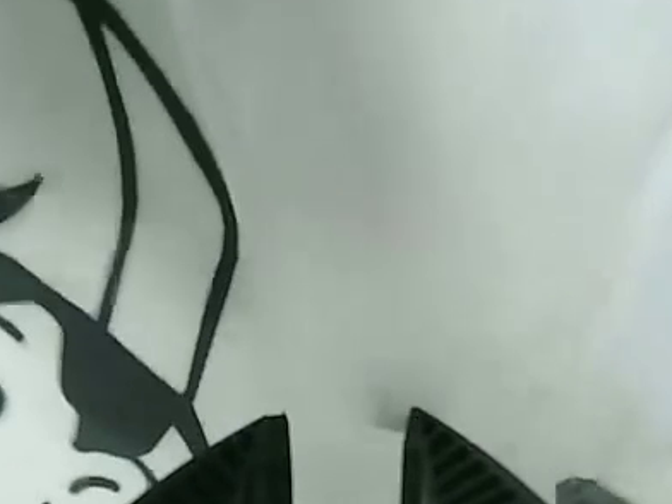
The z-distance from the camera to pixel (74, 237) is 14.8 centimeters.
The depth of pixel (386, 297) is 15.2 centimeters.
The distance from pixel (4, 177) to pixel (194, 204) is 3.5 centimeters.
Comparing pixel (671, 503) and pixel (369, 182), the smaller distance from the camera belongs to pixel (369, 182).
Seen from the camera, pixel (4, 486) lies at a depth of 16.7 centimeters.
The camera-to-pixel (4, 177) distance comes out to 14.4 centimeters.
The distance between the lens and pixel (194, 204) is 14.6 centimeters.
